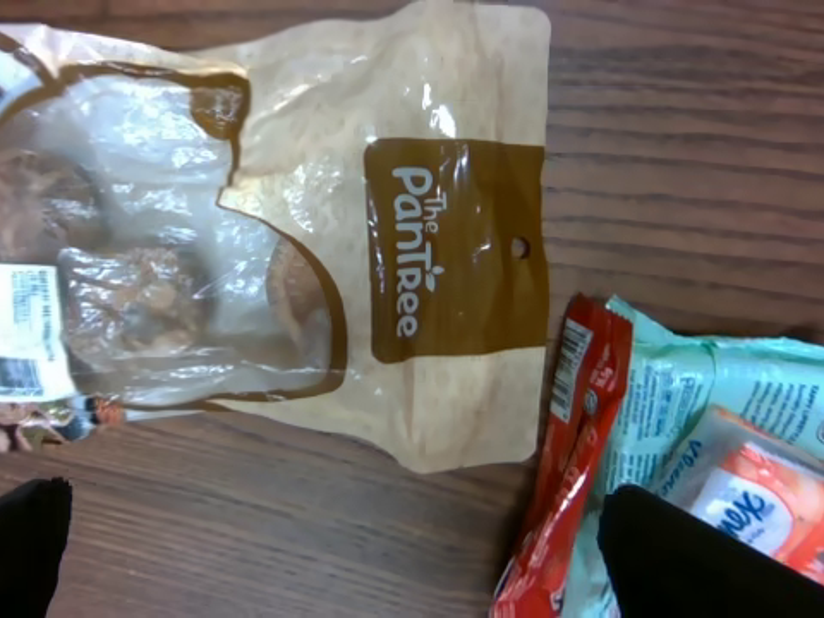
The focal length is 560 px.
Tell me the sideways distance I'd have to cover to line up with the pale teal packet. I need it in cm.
Roughly 12.9 cm right for the pale teal packet.

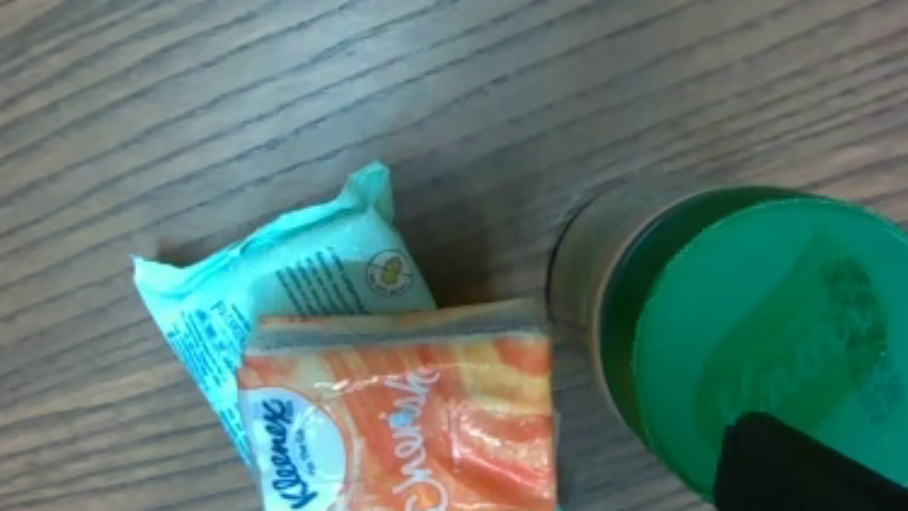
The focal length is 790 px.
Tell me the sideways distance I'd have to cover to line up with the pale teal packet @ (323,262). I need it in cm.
Roughly 0.7 cm left for the pale teal packet @ (323,262).

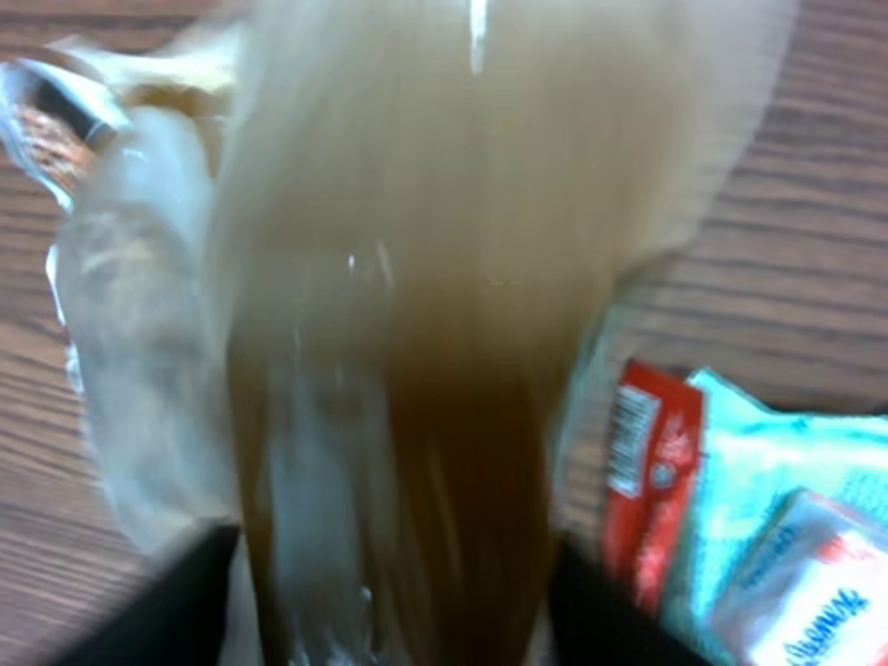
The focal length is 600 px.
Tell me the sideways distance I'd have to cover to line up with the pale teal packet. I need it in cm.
Roughly 13.6 cm right for the pale teal packet.

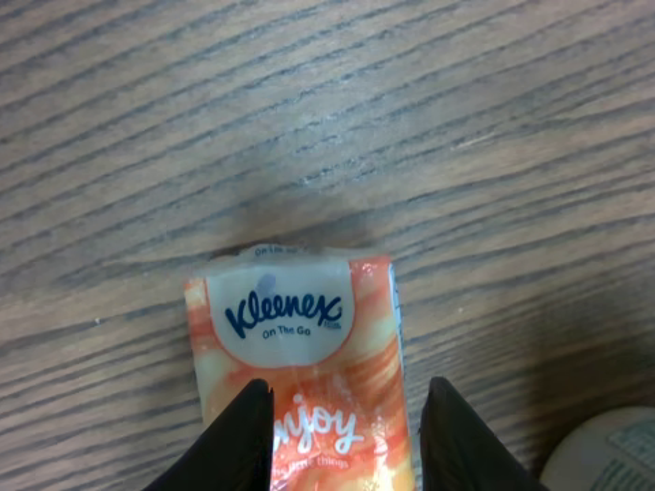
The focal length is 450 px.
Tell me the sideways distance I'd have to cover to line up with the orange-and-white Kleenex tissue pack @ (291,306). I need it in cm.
Roughly 1.1 cm left for the orange-and-white Kleenex tissue pack.

